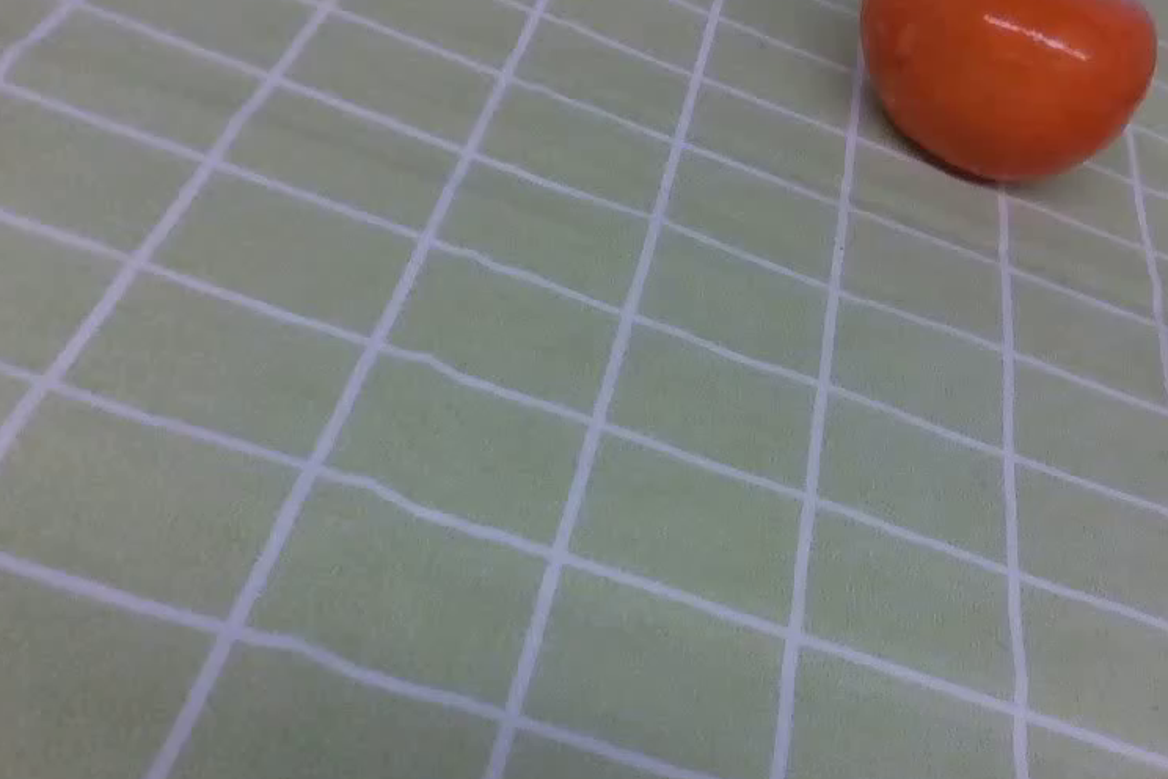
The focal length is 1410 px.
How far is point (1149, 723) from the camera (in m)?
0.283
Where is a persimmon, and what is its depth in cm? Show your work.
Pixel: (1002, 60)
Edges: (865, 65), (1156, 65)
Size in pixels = 1156 - 865 = 291 px
Real size ≈ 7.8 cm
Depth = focal length * real size / size in pixels = 1410 * 7.8 / 291 = 37.8 cm
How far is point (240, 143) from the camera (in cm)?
30.9
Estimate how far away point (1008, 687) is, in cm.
27.6
